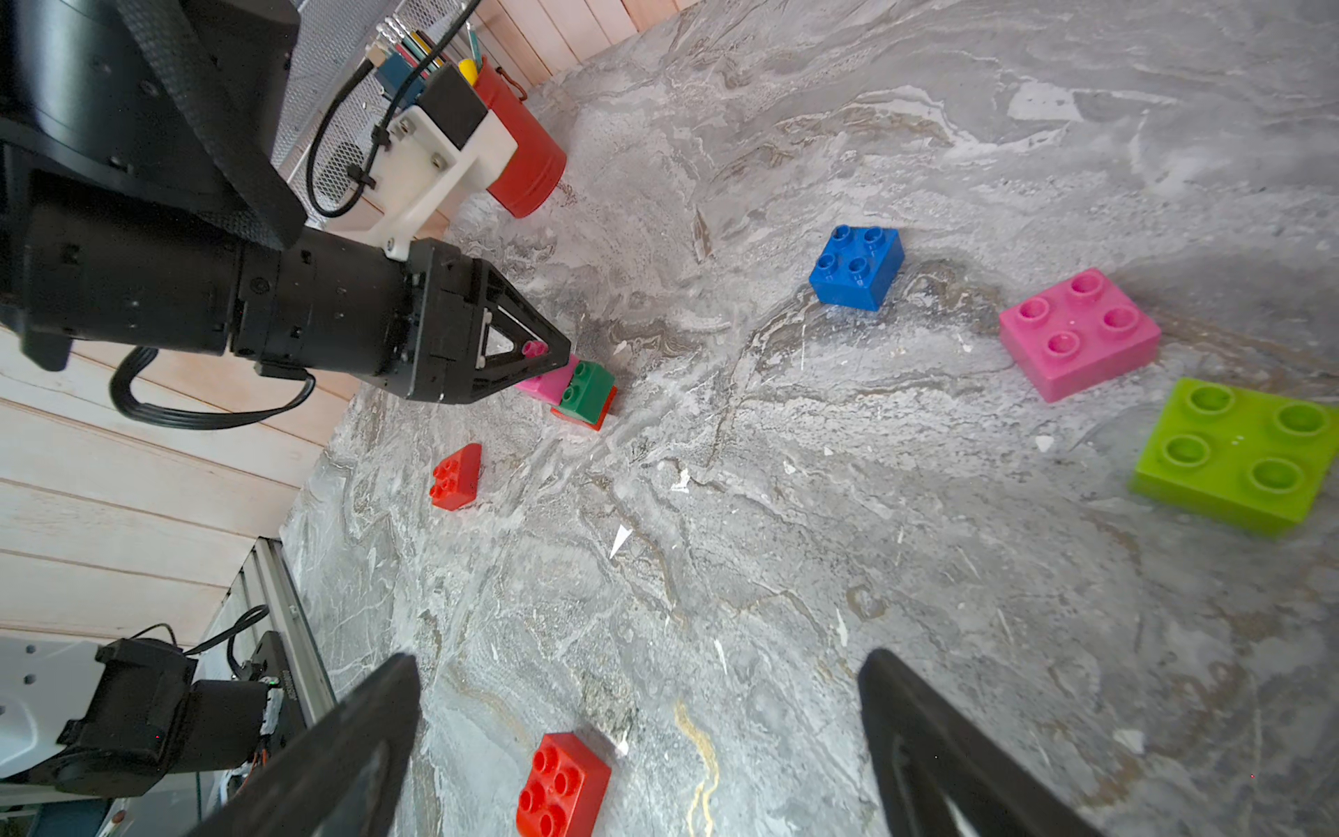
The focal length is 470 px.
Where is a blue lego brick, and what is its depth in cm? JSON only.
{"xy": [862, 257], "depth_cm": 23.0}
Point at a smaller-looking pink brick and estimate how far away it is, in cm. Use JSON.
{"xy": [1076, 335], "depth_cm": 16.5}
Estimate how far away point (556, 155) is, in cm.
52.2
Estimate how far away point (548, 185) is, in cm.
52.3
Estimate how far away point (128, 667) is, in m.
0.335
